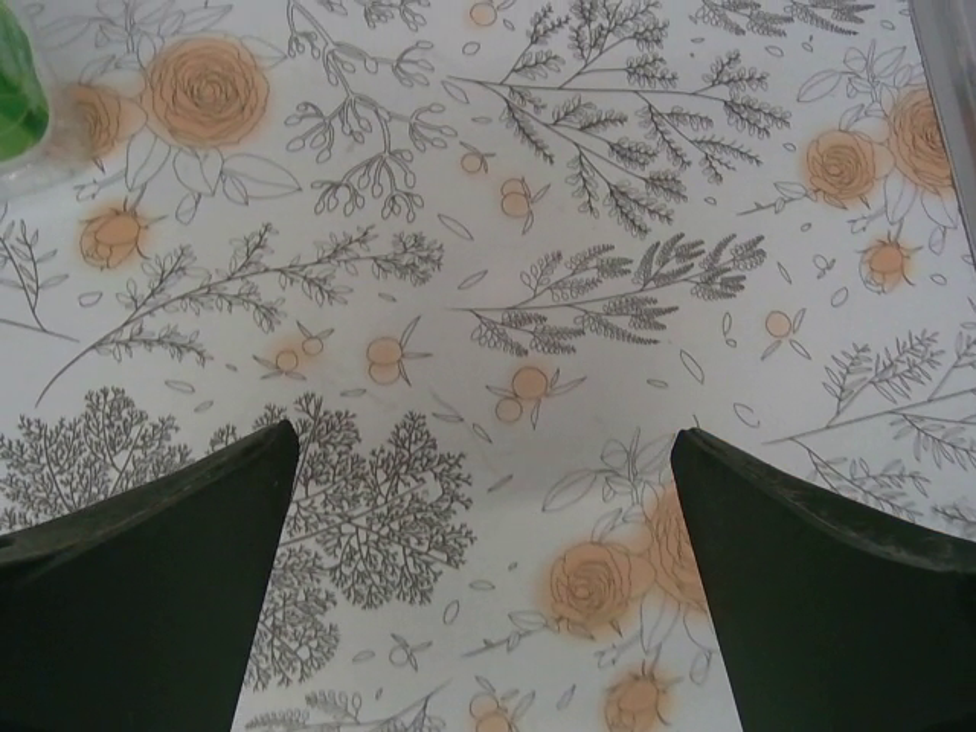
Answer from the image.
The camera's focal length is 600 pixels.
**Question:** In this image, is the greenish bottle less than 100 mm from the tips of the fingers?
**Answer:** no

